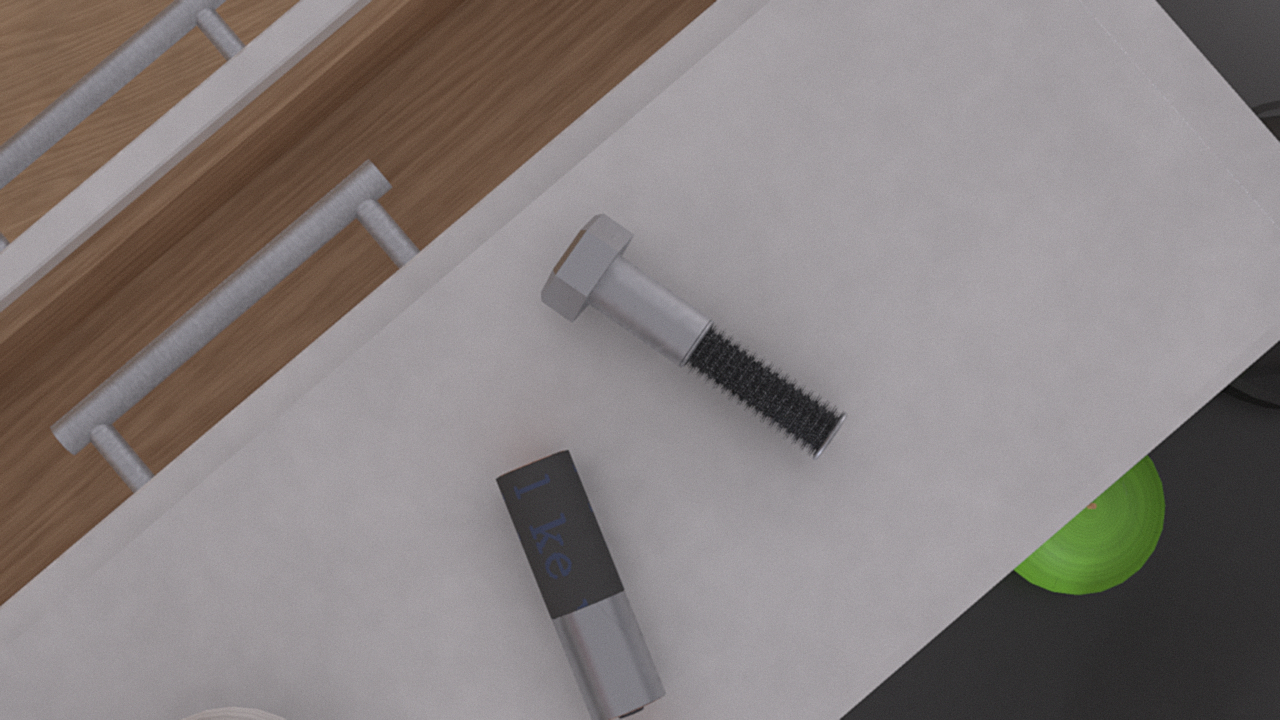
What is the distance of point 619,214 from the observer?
682 mm

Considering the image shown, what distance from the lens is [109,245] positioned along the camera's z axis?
80.4 cm

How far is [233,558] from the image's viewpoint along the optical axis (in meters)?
0.68

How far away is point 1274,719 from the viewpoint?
1.14 metres

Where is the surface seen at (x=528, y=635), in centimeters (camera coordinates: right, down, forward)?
(-3.0, 7.4, 67.5)

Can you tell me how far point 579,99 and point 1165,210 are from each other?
25.0 centimetres

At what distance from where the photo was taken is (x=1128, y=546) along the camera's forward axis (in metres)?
1.08

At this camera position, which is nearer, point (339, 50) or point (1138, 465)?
point (339, 50)

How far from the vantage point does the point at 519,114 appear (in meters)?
0.86

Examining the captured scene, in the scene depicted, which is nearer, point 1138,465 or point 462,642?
point 462,642

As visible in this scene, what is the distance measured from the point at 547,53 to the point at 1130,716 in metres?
0.46

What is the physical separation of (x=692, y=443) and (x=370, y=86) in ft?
0.80

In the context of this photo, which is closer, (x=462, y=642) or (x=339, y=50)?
(x=462, y=642)

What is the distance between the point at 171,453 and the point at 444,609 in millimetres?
214

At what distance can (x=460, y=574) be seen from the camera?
0.68 meters

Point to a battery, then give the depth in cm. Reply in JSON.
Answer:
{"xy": [581, 587], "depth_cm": 65.5}

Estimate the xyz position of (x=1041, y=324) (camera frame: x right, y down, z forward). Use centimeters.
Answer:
(10.9, -1.0, 68.0)

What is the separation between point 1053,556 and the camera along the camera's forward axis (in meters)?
1.08
